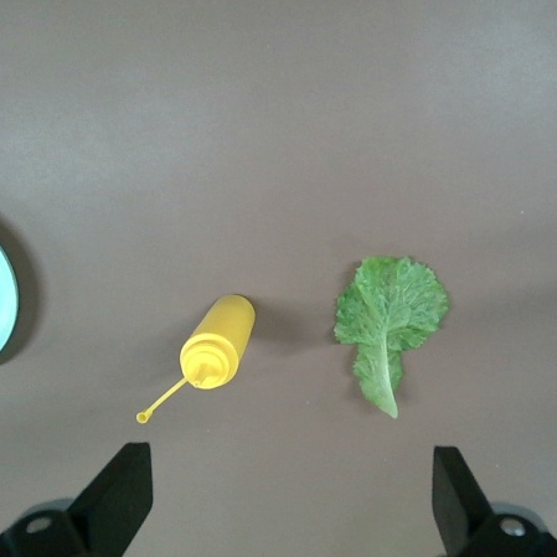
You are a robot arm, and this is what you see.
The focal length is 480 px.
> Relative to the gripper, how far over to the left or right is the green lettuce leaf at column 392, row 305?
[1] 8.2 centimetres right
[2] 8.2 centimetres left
[1]
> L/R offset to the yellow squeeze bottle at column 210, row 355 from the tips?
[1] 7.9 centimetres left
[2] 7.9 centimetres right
[1]
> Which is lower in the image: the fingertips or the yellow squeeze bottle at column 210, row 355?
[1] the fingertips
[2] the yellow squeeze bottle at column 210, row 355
[1]
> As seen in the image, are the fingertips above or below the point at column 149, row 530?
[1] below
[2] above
[2]
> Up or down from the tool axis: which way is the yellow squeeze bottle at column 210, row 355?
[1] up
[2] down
[2]
